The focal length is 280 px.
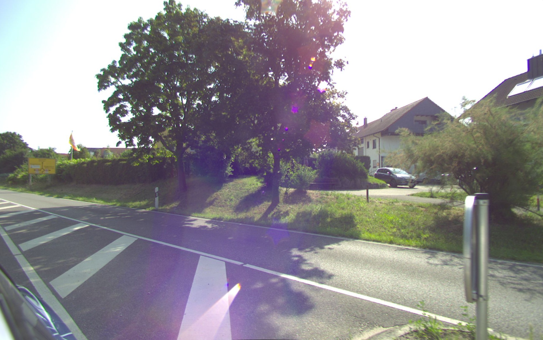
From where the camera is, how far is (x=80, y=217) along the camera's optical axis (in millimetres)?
10415

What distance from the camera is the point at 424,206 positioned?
982 cm

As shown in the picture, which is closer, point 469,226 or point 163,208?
point 469,226

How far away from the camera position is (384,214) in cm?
890

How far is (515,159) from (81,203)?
71.1ft

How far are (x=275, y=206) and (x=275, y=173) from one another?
4.68ft

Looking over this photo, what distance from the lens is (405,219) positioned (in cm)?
830

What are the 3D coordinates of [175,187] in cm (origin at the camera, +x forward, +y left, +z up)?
(1792, 583, -116)

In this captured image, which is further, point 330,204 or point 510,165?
point 330,204

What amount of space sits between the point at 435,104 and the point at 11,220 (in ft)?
144

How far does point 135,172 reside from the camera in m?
21.8

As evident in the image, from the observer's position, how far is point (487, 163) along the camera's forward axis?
25.3 feet

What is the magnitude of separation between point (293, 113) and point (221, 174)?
279 inches

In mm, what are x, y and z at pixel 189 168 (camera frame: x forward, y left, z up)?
(21193, 5879, 53)

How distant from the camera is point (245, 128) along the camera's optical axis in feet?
37.9

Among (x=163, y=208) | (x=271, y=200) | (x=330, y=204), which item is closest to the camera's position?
(x=330, y=204)

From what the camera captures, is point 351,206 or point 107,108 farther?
point 107,108

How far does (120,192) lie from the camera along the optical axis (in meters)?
21.3

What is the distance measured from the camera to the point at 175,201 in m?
15.4

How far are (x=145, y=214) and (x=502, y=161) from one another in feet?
39.8

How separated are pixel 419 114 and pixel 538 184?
1346 inches

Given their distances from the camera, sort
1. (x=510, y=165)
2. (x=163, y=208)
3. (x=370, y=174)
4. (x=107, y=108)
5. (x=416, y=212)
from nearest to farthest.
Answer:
(x=510, y=165) < (x=416, y=212) < (x=163, y=208) < (x=107, y=108) < (x=370, y=174)

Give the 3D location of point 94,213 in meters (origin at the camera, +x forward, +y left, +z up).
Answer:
(12.00, 7.37, -1.83)
